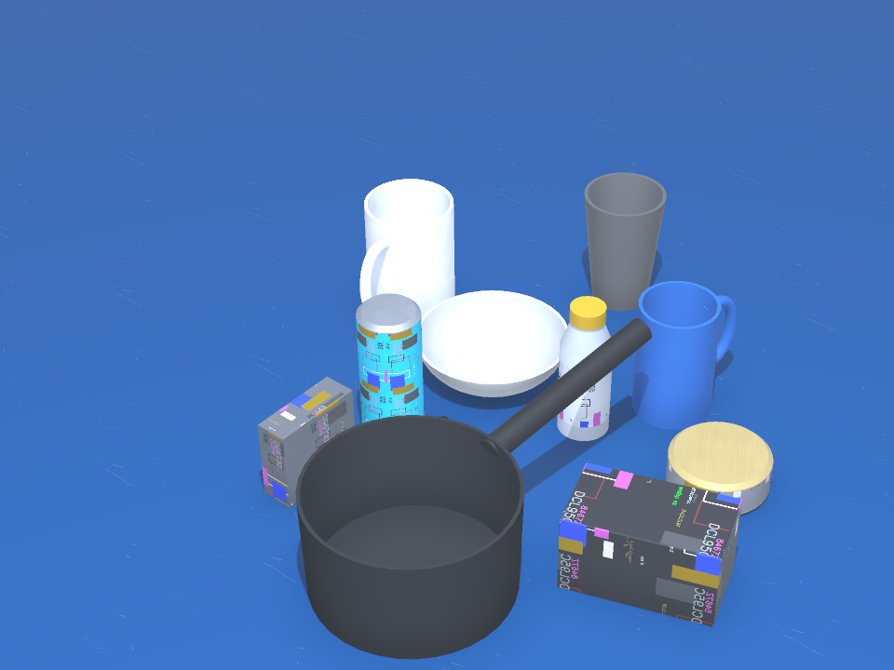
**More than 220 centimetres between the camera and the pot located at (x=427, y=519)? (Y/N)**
N

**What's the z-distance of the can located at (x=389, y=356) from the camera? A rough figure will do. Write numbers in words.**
one hundred thirty-seven centimetres

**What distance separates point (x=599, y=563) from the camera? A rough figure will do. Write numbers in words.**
one hundred twenty-eight centimetres

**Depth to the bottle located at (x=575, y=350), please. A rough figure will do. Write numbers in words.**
one hundred thirty-nine centimetres

